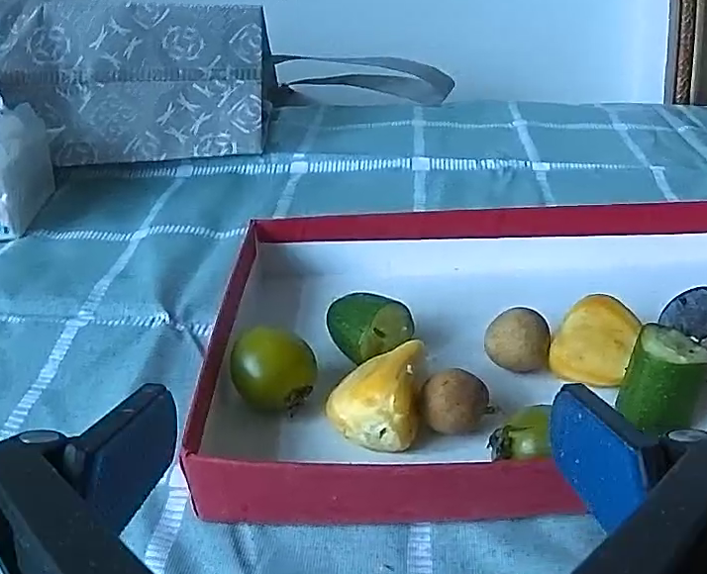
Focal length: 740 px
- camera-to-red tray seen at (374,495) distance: 0.25 m.
